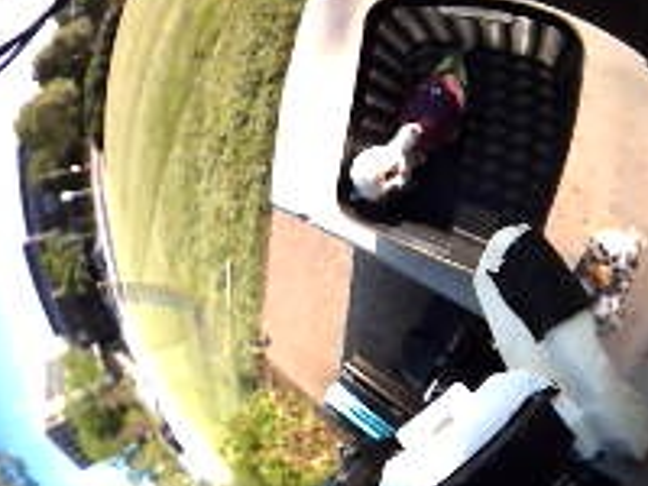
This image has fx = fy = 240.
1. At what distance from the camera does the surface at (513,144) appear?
around 1.1ft
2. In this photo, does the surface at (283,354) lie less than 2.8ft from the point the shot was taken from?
no
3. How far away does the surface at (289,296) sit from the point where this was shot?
around 5.3ft
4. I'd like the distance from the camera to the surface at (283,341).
around 5.9ft
